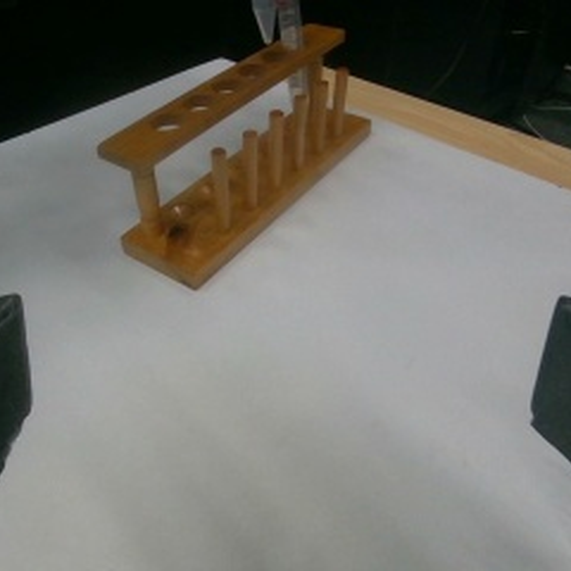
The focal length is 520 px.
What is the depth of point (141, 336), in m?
0.307
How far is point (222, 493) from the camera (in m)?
0.234
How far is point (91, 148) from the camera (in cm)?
47.8
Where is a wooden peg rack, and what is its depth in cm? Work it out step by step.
Pixel: (196, 231)
Edge pixels: (200, 86), (277, 214)
Span in pixels = sqrt((277 - 200)^2 + (214 - 86)^2) = 149 px
Real span: about 10.1 cm
Depth = focal length * real span / span in pixels = 520 * 10.1 / 149 = 35.2 cm
